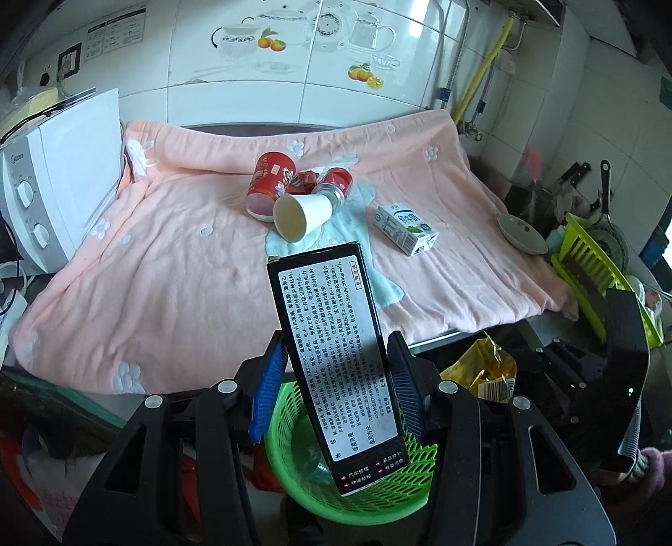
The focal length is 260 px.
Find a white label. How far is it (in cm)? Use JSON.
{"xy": [325, 296], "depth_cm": 11.2}
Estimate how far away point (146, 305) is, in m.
0.259
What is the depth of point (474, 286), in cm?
41.8
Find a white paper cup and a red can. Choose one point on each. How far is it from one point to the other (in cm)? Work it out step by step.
White paper cup: at (297, 215), depth ≈ 37.6 cm
Red can: at (274, 171), depth ≈ 40.8 cm
Gap in the image plane ≈ 9.9 cm
Depth gap = 40.8 − 37.6 = 3.2 cm
Distance = √(gap in the image plane² + depth gap²) = √(9.9² + 3.2²) = 10.4 cm
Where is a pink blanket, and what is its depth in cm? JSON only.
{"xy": [162, 302], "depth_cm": 27.1}
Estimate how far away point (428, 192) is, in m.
0.642
